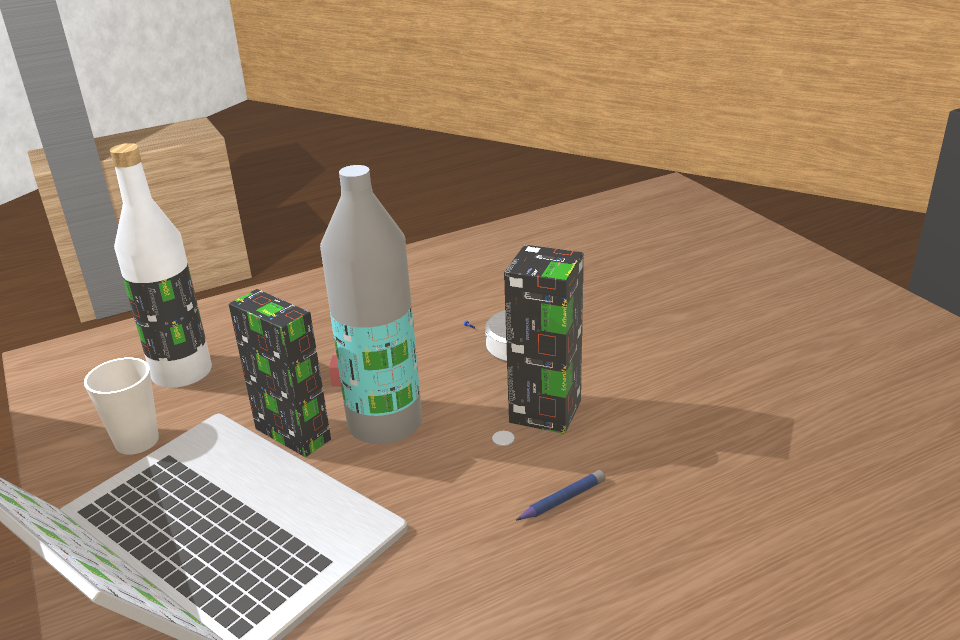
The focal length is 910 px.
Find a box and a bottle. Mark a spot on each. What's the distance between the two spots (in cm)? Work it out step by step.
Box: pixel (544, 336), depth ≈ 97.1 cm
Bottle: pixel (371, 314), depth ≈ 94.1 cm
Difference across the image ≈ 18.2 cm
Depth difference = 97.1 − 94.1 = 3.0 cm
Straight-line distance = √(difference across the image² + depth difference²) = √(18.2² + 3.0²) = 18.4 cm
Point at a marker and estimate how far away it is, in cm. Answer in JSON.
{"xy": [563, 495], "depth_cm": 92.9}
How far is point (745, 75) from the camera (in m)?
3.365
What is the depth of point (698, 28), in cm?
337.2
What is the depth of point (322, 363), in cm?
117.4
